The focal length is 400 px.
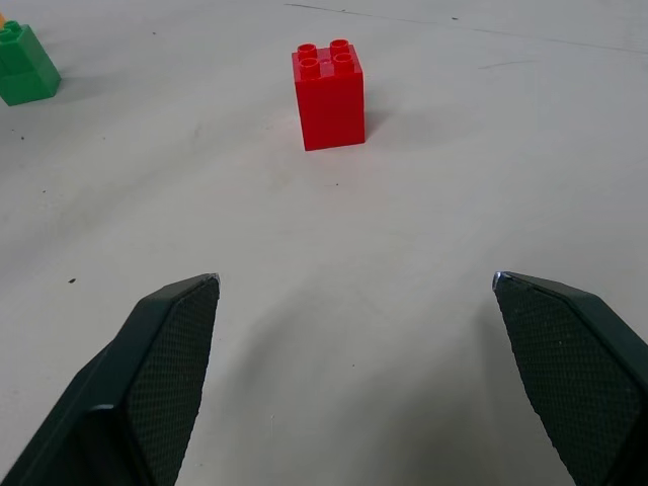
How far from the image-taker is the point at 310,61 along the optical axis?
0.178m

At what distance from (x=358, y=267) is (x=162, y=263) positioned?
0.075m

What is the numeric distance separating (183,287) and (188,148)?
5.34 inches

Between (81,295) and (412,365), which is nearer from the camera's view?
(412,365)

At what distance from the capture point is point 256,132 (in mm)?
203

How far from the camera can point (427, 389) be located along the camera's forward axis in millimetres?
110

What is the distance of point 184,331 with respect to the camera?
0.077m

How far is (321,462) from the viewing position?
0.100m

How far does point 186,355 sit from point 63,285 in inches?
4.12

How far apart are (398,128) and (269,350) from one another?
0.415 ft

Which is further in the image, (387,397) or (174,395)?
(387,397)

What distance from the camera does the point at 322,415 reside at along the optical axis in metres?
0.108

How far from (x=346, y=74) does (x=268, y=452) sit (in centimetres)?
14.7

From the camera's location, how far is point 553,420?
0.250ft

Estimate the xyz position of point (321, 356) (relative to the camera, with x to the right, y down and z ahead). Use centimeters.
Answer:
(0.1, 3.4, 12.0)

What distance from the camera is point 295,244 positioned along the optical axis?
15.0cm

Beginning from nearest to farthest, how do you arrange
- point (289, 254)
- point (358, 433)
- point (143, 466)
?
point (143, 466) → point (358, 433) → point (289, 254)

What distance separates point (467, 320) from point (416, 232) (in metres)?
0.039

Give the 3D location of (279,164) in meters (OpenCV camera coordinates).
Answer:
(-0.018, -0.036, 0.184)

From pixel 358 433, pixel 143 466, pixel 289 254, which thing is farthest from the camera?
pixel 289 254

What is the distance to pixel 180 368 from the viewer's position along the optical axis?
7.4cm

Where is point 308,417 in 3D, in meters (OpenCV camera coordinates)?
(-0.003, 0.047, 0.108)

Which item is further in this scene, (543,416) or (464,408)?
(464,408)
